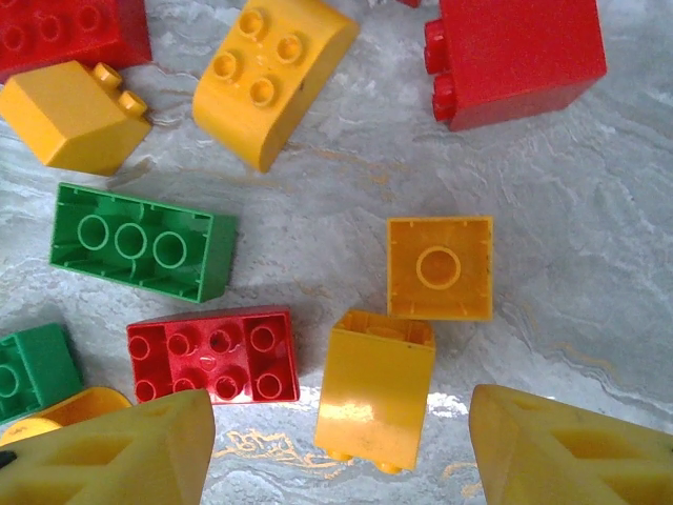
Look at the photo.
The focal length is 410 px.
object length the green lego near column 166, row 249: 0.067 m.
